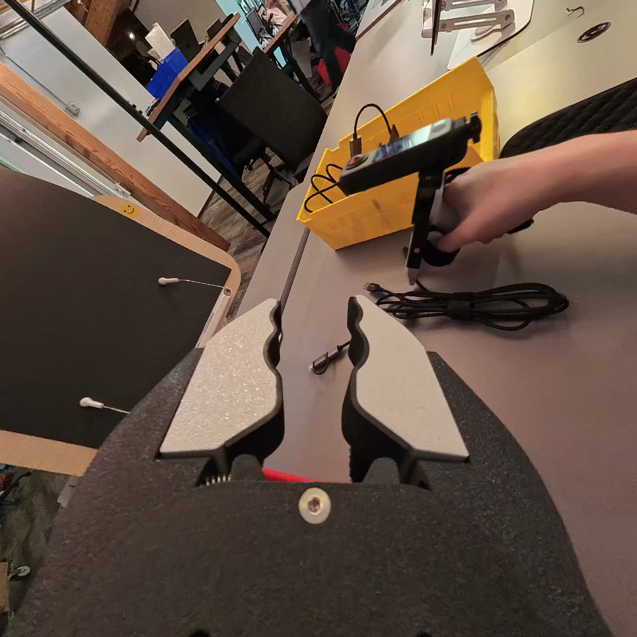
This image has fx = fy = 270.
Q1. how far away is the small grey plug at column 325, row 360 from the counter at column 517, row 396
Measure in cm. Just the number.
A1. 23.1

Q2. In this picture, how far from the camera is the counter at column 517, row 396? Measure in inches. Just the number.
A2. 9.7

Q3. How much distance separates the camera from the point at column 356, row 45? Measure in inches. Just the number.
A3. 54.1

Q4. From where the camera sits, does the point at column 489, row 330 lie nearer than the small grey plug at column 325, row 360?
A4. Yes

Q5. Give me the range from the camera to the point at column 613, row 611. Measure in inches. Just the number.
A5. 6.5

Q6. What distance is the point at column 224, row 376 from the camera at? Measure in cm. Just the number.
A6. 8.2

